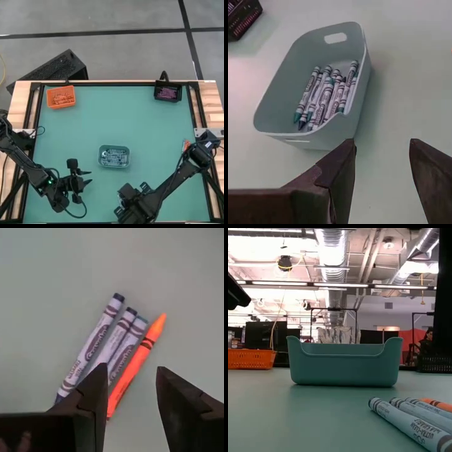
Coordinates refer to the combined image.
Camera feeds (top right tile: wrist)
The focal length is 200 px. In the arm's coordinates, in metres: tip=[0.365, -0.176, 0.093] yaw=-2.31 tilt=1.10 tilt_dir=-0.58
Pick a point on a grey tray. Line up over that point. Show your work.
Grey tray: pixel (284, 121)
Going straight down, the gripper lands at: (405, 198)
Offset right in the image: about -0.129 m
Offset up in the image: about 0.096 m
Image right, in the arm's axes = (cos(yaw), sin(yaw)) = (cos(-2.31), sin(-2.31)) = (-0.674, -0.739)
Image up, in the arm's axes = (-sin(yaw), cos(yaw)) = (0.739, -0.674)
Move = offset right * image right + offset up * image up = -0.129 * (-0.674, -0.739) + 0.096 * (0.739, -0.674) = (0.158, 0.031) m
New position = tip + move = (0.365, -0.176) + (0.158, 0.031) = (0.523, -0.145) m
Length of the move = sqrt(0.158^2 + 0.031^2) = 0.161 m
Lined up before moving (within 0.02 m)? 0.161 >= 0.02, so no
